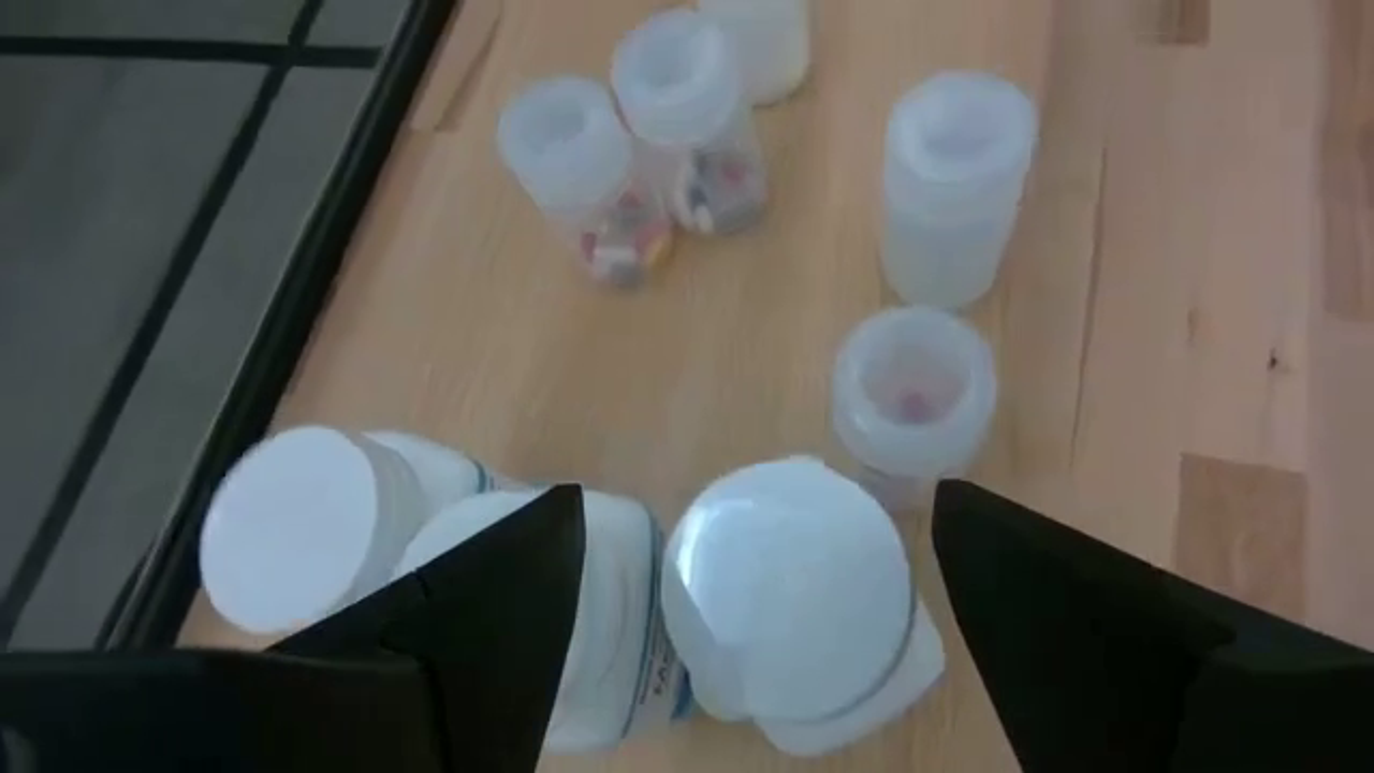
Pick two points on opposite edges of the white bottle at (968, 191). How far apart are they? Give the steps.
Real size: about 3.2 cm
Edges: (883, 176), (1018, 200)
Apparent size = sqrt((1018 - 883)^2 + (200 - 176)^2) = 137 px
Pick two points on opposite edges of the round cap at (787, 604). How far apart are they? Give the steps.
Real size: about 3.9 cm
Edges: (787, 460), (787, 718)
Apparent size = 718 - 460 = 258 px
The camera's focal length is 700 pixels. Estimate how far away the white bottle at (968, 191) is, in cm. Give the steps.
Depth = focal length * real size / apparent size = 700 * 3.2 / 137 = 16.4 cm
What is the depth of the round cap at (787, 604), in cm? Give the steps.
Depth = focal length * real size / apparent size = 700 * 3.9 / 258 = 10.6 cm
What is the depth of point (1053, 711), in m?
0.08
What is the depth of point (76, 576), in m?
1.45
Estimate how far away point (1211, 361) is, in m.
0.32
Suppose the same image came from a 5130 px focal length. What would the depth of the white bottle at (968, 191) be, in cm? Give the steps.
Depth = focal length * real size / apparent size = 5130 * 3.2 / 137 = 119.8 cm
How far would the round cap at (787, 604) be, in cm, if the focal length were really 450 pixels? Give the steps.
Depth = focal length * real size / apparent size = 450 * 3.9 / 258 = 6.8 cm
